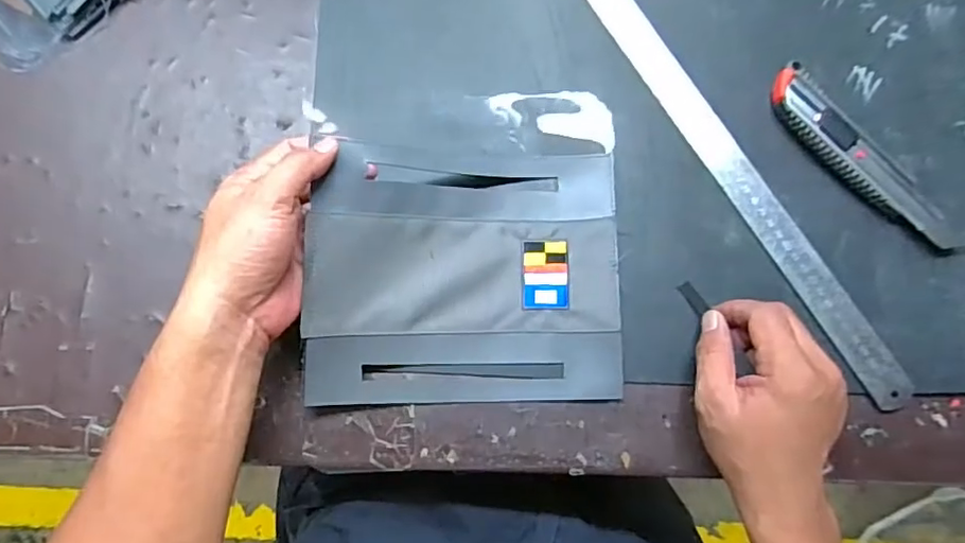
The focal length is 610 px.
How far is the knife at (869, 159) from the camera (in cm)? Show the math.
Edge pixels: (775, 78), (946, 255)
Real size across the view ≈ 17.7 cm
Size in the image = √((946 - 775)² + (255 - 78)²) = 246 px
Distance from the camera = focal length × real size / size in the image = 610 × 17.7 / 246 = 43.9 cm
